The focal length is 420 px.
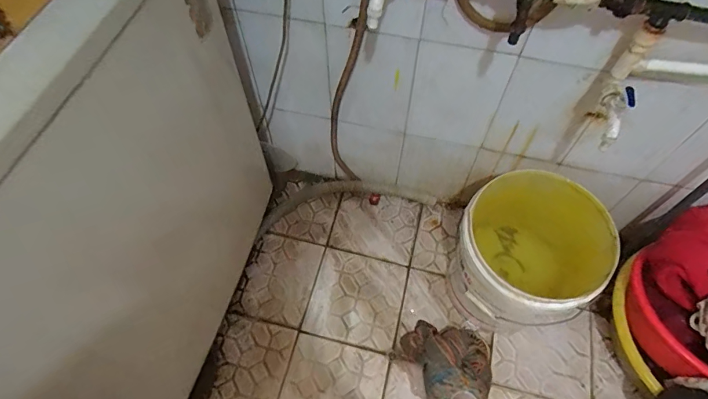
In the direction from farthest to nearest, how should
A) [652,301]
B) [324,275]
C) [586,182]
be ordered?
[324,275], [586,182], [652,301]

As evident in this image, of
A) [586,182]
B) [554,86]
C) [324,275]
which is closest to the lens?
[554,86]

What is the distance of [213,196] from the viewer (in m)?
0.986

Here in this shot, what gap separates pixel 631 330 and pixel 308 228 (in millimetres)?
872

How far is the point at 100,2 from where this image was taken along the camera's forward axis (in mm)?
483

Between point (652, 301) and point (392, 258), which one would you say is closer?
point (652, 301)

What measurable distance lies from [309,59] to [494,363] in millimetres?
902

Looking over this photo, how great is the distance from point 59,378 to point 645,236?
126.5cm

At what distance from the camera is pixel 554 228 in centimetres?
107.6

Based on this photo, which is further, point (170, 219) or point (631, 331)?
point (631, 331)

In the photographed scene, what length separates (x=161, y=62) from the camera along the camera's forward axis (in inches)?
25.61

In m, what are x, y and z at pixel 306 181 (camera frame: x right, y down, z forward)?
(-0.152, -0.056, 1.339)

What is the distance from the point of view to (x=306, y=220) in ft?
4.273

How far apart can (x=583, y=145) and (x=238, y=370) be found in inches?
39.42

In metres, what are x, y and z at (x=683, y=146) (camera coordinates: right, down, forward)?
(0.713, -0.115, 0.908)

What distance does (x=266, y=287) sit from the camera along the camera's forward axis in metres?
1.191

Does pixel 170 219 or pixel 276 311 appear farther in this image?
pixel 276 311

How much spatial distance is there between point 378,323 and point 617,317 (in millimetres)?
587

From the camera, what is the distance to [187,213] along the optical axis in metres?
0.917

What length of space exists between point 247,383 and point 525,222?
824mm

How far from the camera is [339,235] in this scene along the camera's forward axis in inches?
50.44

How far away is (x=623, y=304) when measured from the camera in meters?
1.014

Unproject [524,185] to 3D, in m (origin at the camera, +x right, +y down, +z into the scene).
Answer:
(0.431, -0.036, 1.061)
